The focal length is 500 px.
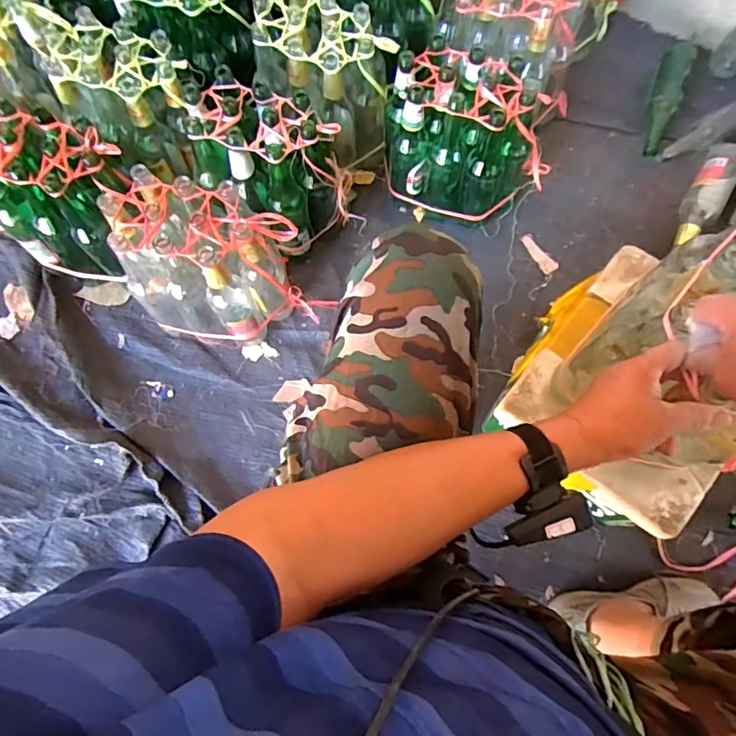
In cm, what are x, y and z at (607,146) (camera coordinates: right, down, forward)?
(50.8, -46.9, 105.2)

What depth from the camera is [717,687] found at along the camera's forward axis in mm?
423

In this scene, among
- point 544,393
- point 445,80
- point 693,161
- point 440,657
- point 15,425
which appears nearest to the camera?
point 440,657

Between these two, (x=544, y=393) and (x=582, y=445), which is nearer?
(x=582, y=445)

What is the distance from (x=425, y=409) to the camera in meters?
0.433

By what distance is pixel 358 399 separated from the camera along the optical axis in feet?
1.394

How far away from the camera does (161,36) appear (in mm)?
829

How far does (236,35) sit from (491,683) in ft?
3.635

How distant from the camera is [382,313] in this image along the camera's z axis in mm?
429

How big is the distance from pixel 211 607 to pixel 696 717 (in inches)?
16.45

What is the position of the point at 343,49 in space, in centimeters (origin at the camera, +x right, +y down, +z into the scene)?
(-4.1, -54.2, 84.5)

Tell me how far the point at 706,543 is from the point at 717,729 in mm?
548

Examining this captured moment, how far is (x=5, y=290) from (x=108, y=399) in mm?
337

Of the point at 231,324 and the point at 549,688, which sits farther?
the point at 231,324

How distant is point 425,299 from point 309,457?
0.170 metres

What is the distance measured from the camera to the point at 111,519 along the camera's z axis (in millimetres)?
854

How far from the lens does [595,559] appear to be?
847mm

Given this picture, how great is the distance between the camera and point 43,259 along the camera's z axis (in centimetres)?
93.2

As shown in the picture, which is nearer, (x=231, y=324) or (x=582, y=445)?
(x=582, y=445)

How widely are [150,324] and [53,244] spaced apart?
0.213m

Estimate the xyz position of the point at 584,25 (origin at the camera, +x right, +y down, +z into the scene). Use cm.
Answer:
(45.7, -72.3, 104.7)

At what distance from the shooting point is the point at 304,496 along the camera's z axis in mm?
348

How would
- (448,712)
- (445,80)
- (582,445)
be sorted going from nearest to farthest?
(448,712) → (582,445) → (445,80)
